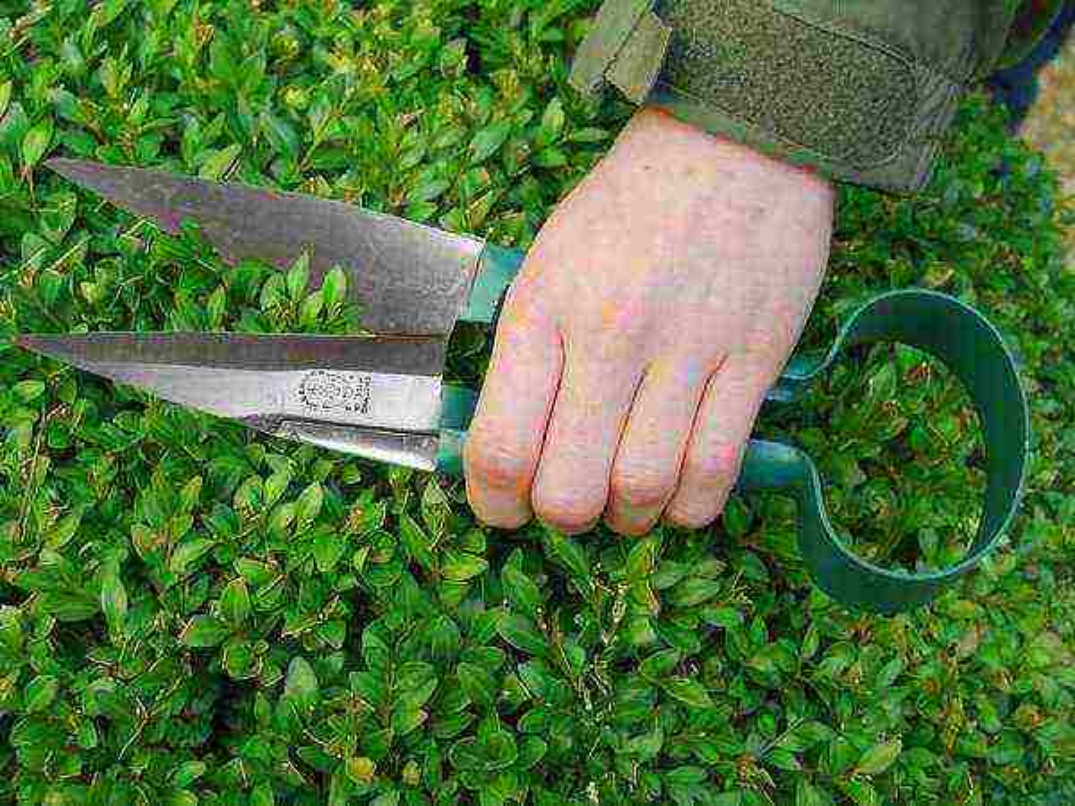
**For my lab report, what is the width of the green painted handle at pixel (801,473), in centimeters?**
9.2 cm

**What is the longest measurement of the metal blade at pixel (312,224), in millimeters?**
140 mm

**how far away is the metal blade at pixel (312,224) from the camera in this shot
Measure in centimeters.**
62.6 cm

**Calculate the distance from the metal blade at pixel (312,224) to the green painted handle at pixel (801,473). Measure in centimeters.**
17.6 cm

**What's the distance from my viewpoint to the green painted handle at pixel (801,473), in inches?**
23.8 in

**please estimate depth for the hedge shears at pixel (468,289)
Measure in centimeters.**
61.8 cm

